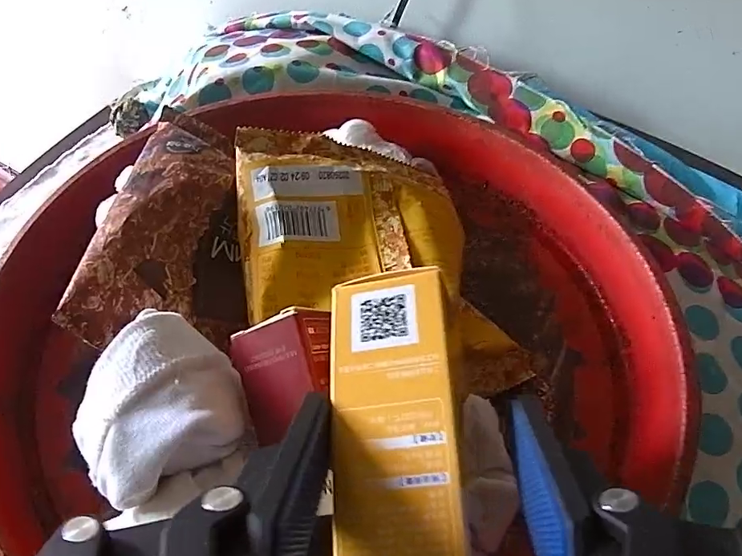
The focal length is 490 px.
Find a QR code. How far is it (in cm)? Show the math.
Position in the image: (380, 314)
Endpoints: (352, 322), (415, 315)
Apparent span = √((415 - 352)² + (322 - 315)²) = 63 px
Physical span ≈ 1.7 cm
Depth = focal length × physical span / apparent span = 490 × 1.7 / 63 = 13.2 cm
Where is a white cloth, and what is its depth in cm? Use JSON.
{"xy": [162, 408], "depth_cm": 11.9}
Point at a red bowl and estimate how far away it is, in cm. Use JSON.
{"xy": [554, 267], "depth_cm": 26.4}
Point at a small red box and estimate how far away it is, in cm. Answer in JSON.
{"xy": [282, 355], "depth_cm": 14.0}
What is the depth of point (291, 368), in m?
0.139
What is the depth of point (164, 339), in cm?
13.4
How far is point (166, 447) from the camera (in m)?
0.115
